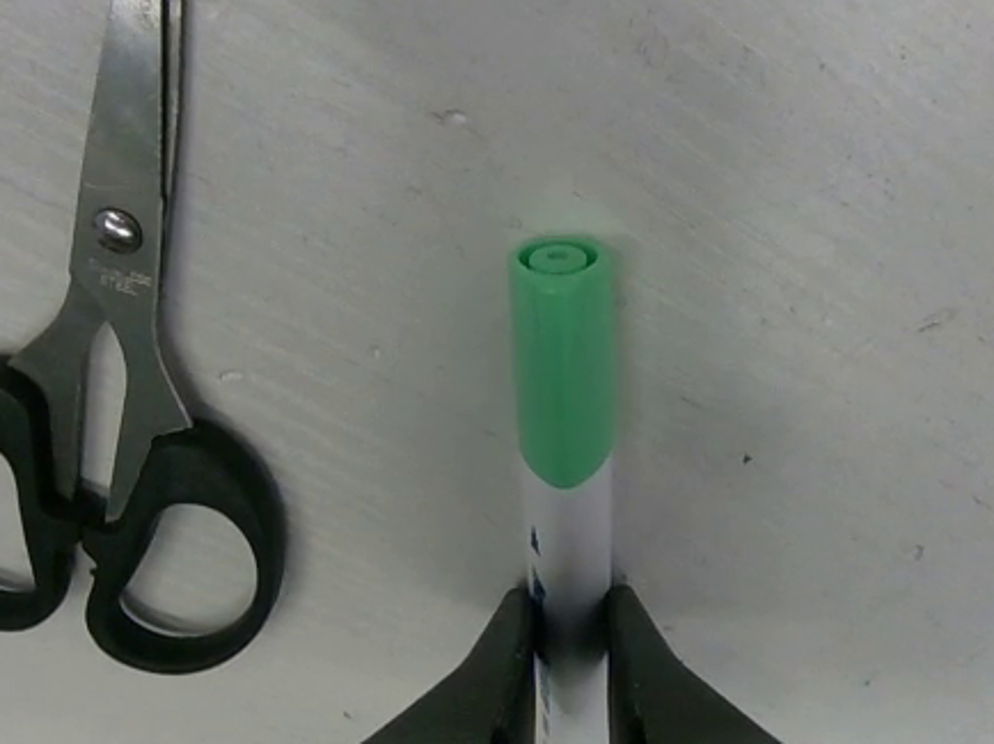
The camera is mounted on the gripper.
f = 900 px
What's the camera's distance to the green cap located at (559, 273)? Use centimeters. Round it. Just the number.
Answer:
10
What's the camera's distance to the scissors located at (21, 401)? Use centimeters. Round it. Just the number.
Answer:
12
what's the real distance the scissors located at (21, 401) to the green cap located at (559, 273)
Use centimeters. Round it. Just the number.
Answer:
8
